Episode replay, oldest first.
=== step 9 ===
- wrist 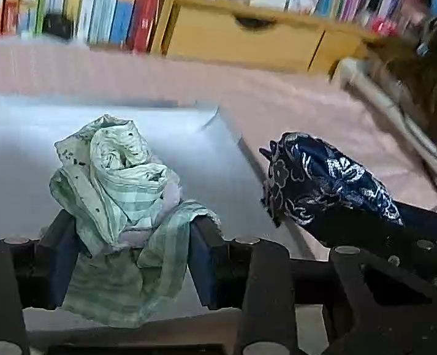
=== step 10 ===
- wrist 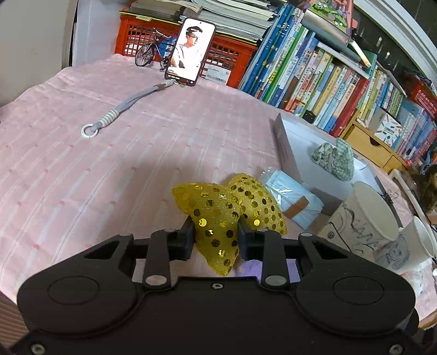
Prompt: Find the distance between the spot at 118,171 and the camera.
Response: 0.193 meters

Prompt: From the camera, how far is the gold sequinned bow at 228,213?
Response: 0.137 meters

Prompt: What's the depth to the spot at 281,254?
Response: 0.073 meters

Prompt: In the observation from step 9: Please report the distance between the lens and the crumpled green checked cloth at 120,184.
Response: 0.134 meters

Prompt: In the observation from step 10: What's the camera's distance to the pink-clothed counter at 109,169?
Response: 0.190 meters

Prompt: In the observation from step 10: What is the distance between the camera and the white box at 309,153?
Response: 0.383 meters

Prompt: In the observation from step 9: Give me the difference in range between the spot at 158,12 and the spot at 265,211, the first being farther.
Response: 0.135 meters

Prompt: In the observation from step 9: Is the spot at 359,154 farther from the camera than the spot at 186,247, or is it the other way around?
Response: The spot at 359,154

